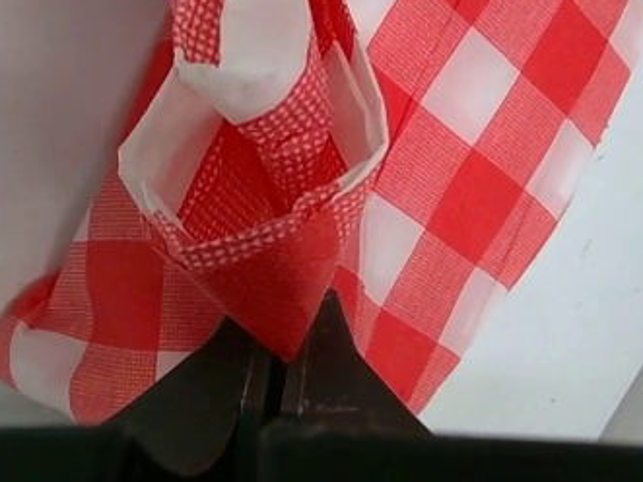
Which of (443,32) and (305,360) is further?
(443,32)

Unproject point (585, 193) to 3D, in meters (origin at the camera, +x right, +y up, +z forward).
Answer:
(0.165, 0.030, 0.476)

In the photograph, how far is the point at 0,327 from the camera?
252 millimetres

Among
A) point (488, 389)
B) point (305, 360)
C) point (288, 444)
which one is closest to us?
point (288, 444)

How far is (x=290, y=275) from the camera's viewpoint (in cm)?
10.9

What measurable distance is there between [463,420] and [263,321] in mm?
426

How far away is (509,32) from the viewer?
288mm

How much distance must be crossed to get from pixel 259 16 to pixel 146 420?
0.206ft

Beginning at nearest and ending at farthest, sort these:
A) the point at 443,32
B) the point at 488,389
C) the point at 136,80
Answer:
the point at 136,80 < the point at 443,32 < the point at 488,389

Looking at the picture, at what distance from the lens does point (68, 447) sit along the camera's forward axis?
0.037 metres

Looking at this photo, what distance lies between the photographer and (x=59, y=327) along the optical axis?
0.795ft

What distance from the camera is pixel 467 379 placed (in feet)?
1.614

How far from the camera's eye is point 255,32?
11.3 centimetres

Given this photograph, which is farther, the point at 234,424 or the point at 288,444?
the point at 234,424

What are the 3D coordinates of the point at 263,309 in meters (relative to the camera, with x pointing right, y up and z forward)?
(-0.008, -0.010, 0.111)

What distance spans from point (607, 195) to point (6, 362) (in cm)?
38.5

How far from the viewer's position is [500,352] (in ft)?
1.649

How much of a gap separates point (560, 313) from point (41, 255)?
1.276ft

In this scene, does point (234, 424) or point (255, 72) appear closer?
point (234, 424)

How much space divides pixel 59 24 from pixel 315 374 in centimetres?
16.3

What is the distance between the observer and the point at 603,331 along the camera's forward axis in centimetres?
60.7

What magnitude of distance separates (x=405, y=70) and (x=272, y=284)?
17.3 cm

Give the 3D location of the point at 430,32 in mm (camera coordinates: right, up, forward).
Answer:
(39, 74, 268)
